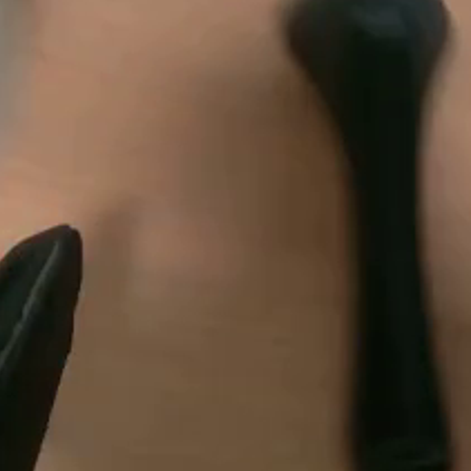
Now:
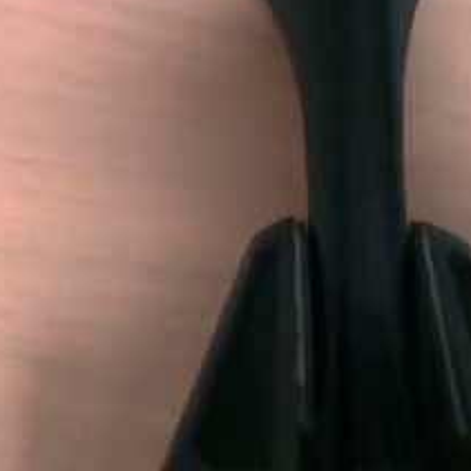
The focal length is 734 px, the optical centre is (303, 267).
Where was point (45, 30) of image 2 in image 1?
[145, 92]
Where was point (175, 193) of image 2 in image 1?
[249, 227]
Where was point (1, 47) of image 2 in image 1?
[110, 105]
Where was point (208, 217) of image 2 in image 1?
[276, 247]
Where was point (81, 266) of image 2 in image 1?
[177, 281]
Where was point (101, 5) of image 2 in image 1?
[189, 74]
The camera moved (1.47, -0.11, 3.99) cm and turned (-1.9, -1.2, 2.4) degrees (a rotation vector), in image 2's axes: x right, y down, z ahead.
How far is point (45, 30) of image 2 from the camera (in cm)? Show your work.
Same point in image 1: (145, 92)
Lens distortion: small
Without the rotation = (145, 92) rotated by (1.9, 1.2, -2.4) degrees = (152, 73)
Parallax in x = 152 − 45 = 107 px
Pixels from centre = 152 − 303 = -151 px
Depth = (focal length × move right − pixels from centre × move ahead) ÷ parallax = (734 × 1.47 − (-151) × 3.99) ÷ 107 = (1078.98 − (-602.49)) ÷ 107 = 1681.47 ÷ 107 = 15.7 cm
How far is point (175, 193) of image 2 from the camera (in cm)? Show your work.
Same point in image 1: (249, 227)
Lens distortion: small
Without the rotation = (249, 227) rotated by (1.9, 1.2, -2.4) degrees = (262, 205)
Parallax in x = 262 − 175 = 87 px
Pixels from centre = 262 − 303 = -41 px
Depth = (focal length × move right − pixels from centre × move ahead) ÷ parallax = (734 × 1.47 − (-41) × 3.99) ÷ 87 = (1078.98 − (-163.59)) ÷ 87 = 1242.57 ÷ 87 = 14.3 cm
